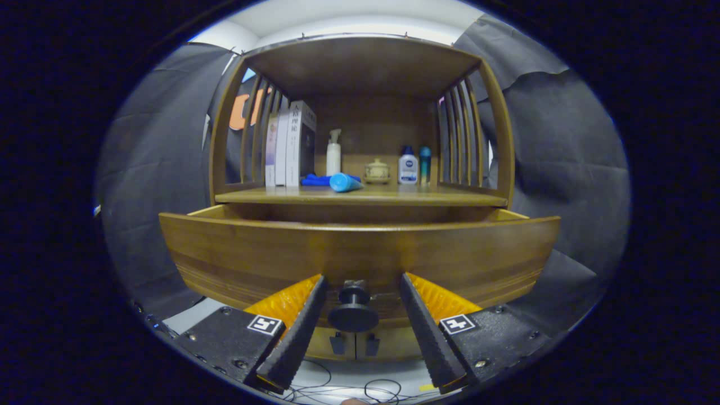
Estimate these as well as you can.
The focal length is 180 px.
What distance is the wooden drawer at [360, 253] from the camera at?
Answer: 13.4 centimeters.
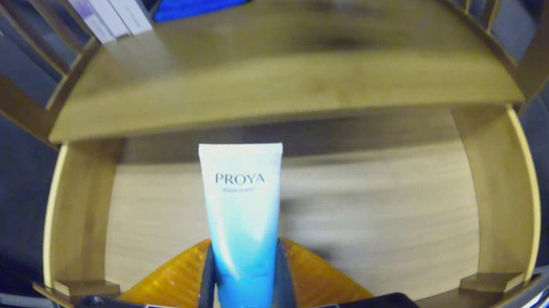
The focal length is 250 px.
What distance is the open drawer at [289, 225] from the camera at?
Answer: 25.4 centimeters.
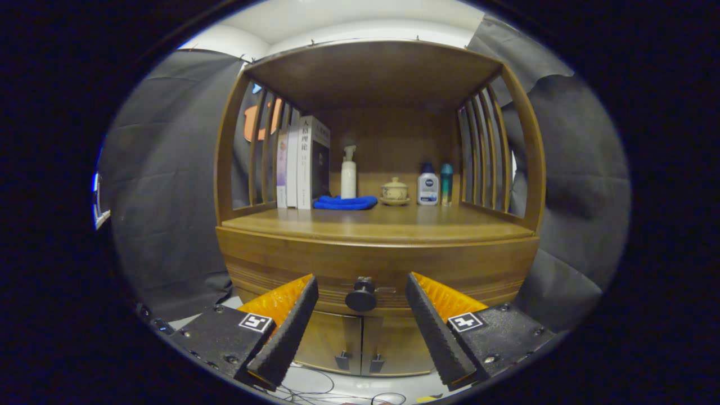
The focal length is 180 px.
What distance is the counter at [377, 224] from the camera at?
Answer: 29.0 centimeters.
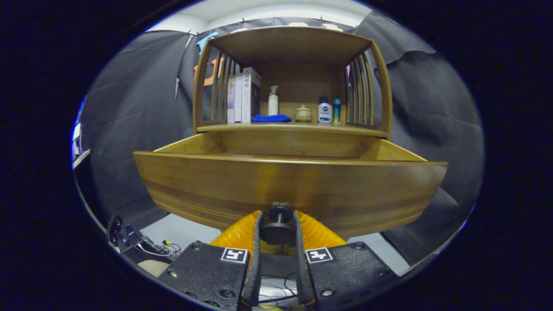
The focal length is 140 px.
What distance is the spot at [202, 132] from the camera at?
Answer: 34.9 centimeters.
